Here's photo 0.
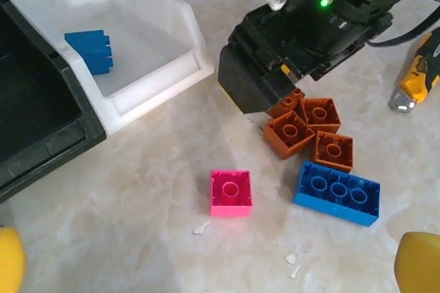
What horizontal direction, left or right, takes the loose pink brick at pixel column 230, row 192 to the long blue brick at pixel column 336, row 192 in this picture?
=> right
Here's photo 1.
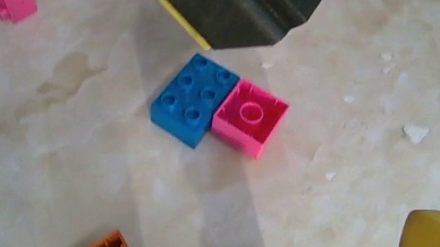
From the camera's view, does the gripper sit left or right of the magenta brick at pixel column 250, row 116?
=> left
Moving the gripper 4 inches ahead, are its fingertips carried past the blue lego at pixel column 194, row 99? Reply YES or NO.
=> NO
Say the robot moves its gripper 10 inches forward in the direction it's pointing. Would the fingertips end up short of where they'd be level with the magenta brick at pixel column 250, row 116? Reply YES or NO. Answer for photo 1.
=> NO
